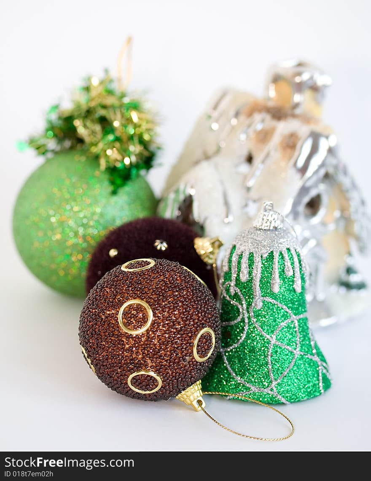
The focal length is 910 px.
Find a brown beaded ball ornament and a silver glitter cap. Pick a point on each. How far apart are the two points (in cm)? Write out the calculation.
Brown beaded ball ornament: at (150, 329), depth ≈ 36.6 cm
Silver glitter cap: at (269, 218), depth ≈ 39.4 cm
Difference in the image plane ≈ 6.8 cm
Depth difference = 39.4 - 36.6 = 2.8 cm
Straight-line distance = √(difference in the image plane² + depth difference²) = √(6.8² + 2.8²) = 7.4 cm
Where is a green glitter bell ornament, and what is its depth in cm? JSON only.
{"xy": [84, 182], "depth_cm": 48.0}
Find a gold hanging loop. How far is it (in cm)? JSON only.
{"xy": [253, 400], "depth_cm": 39.0}
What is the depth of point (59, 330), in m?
0.47
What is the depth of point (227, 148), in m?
0.49
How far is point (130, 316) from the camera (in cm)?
36.7
